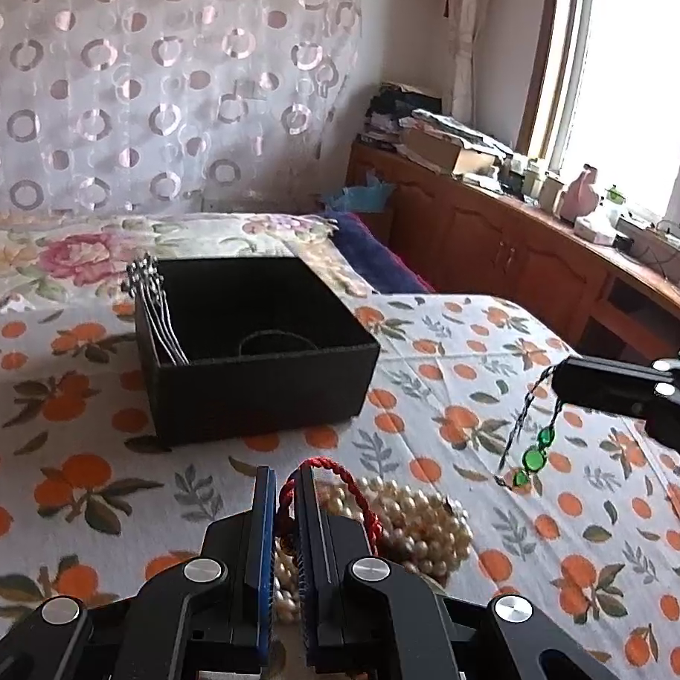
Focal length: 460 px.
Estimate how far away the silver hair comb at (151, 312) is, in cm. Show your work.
Physical size ≈ 5.8 cm
Opposite edges: (134, 260), (165, 353)
Size in pixels = √((165 − 134)² + (353 − 260)²) = 98 px
Distance = focal length × physical size ÷ size in pixels = 460 × 5.8 ÷ 98 = 27.2 cm
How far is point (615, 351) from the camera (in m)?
1.28
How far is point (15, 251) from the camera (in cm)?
102.2
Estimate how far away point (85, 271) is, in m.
0.99
